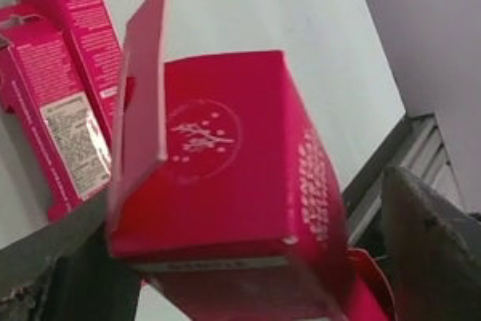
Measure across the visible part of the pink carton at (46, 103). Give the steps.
True size ≈ 3.8 cm
Edges: (20, 115), (82, 89)
Size in pixels = √((82 - 20)² + (115 - 89)²) = 67 px
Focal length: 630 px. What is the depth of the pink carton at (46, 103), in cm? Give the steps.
Distance = focal length · true size / size in pixels = 630 · 3.8 / 67 = 35.7 cm
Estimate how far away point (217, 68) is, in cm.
11.7
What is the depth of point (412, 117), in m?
0.93
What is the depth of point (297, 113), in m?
0.12
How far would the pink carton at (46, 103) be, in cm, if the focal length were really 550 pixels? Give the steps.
Distance = focal length · true size / size in pixels = 550 · 3.8 / 67 = 31.2 cm
